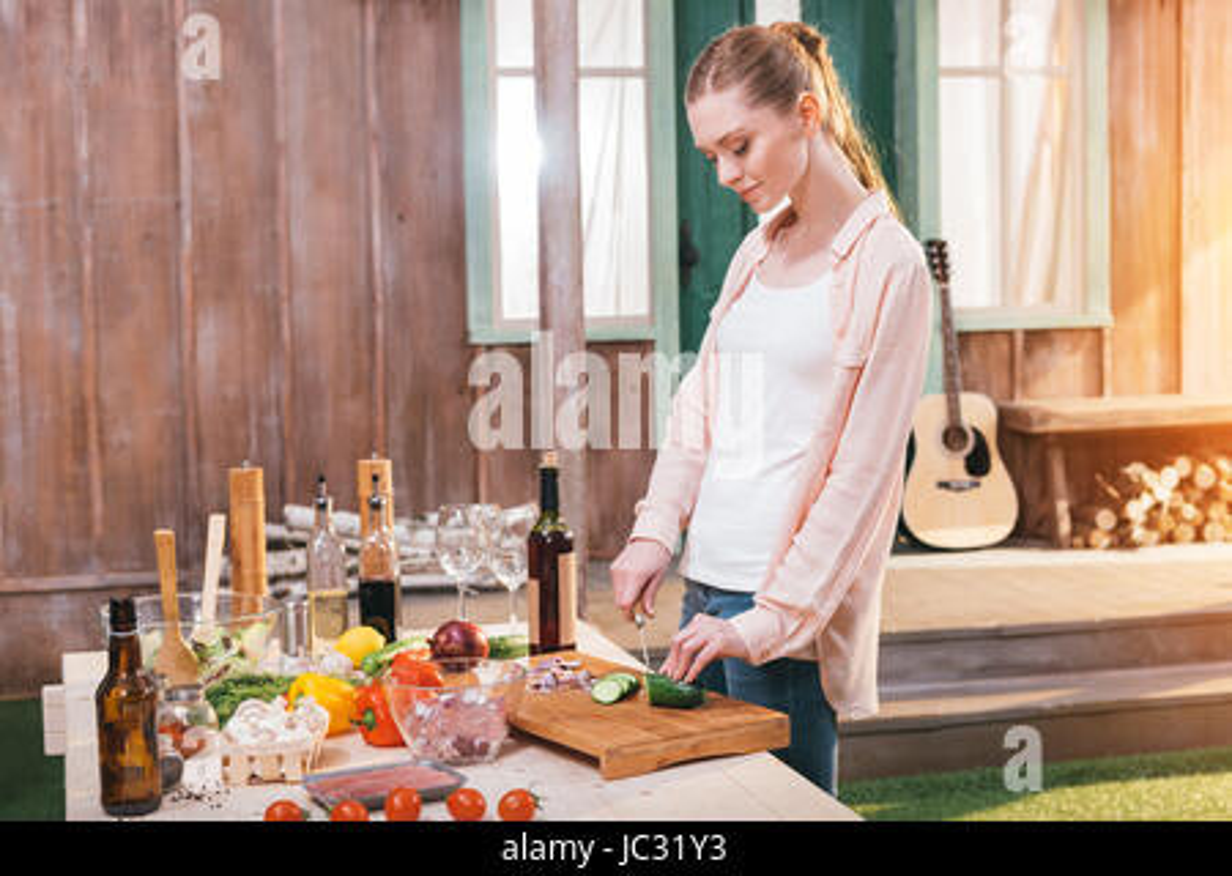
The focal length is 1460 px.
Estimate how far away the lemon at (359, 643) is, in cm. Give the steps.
Edge pixels: (346, 658), (375, 628)
Real span ≈ 5.9 cm
Span in the image = √((375 − 346)² + (658 − 628)²) = 42 px
Distance = focal length × real span / span in the image = 1460 × 5.9 / 42 = 205.1 cm
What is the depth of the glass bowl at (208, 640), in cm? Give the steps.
Edge pixels: (140, 641), (288, 631)
Real span ≈ 19.3 cm
Span in the image = √((288 − 140)² + (641 − 631)²) = 148 px
Distance = focal length × real span / span in the image = 1460 × 19.3 / 148 = 190.4 cm
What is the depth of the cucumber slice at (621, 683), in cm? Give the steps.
Edge pixels: (607, 682), (639, 682)
Real span ≈ 4.0 cm
Span in the image = 639 − 607 = 32 px
Distance = focal length × real span / span in the image = 1460 × 4.0 / 32 = 182.5 cm
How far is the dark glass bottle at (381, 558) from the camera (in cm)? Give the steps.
Edge pixels: (379, 476), (379, 634)
Real span ≈ 24.3 cm
Span in the image = 634 − 476 = 158 px
Distance = focal length × real span / span in the image = 1460 × 24.3 / 158 = 224.5 cm
